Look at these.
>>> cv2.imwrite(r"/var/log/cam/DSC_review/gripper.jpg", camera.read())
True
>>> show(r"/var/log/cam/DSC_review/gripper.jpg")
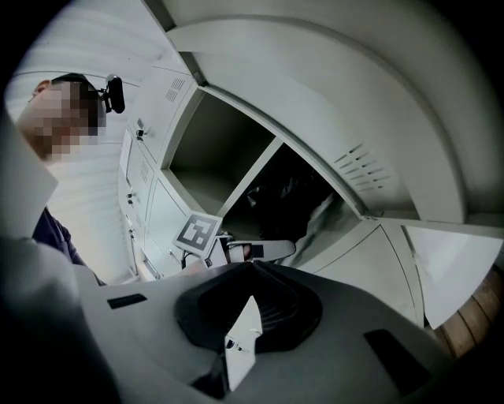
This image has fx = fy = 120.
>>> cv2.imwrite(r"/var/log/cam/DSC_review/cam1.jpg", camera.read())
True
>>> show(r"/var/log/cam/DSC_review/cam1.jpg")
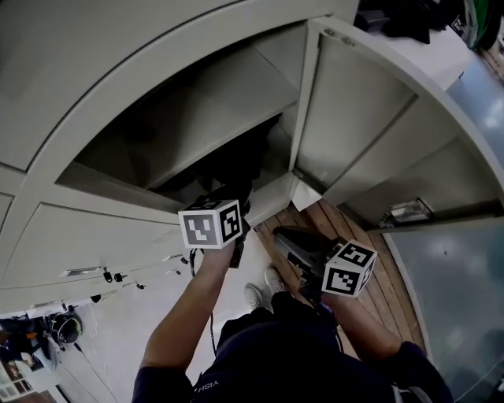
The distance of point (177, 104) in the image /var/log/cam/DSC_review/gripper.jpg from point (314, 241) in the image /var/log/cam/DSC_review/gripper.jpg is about 46.2cm.
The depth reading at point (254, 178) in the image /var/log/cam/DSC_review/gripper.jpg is 25.5cm.
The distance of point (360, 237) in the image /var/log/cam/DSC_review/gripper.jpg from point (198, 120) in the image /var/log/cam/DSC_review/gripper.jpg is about 43.9cm.
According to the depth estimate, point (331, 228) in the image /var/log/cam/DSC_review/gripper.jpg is 21.4cm from the camera.
